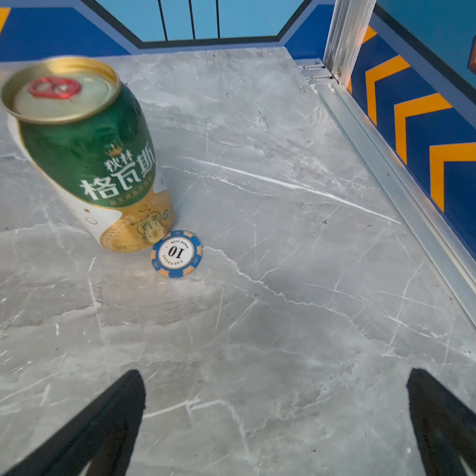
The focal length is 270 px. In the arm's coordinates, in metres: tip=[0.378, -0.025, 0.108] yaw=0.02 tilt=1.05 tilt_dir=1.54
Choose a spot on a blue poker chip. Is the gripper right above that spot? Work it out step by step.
Blue poker chip: pixel (177, 252)
Where the gripper would land: (257, 400)
Error right in the image ≈ -0.069 m
Error up in the image ≈ 0.098 m
Image right, in the arm's axes = (cos(yaw), sin(yaw)) = (cos(0.02), sin(0.02)) = (1.000, 0.020)
Image up, in the arm's axes = (-sin(yaw), cos(yaw)) = (-0.020, 1.000)
Move = error right × image right + error up × image up = -0.069 × (1.000, 0.020) + 0.098 × (-0.020, 1.000) = (-0.071, 0.097) m
Target = tip + move = (0.378, -0.025) + (-0.071, 0.097) = (0.307, 0.072) m
Length of the move = √((-0.071)² + 0.097²) = 0.120 m
Lined up (within 0.02 m)? 0.120 ≥ 0.02, so no
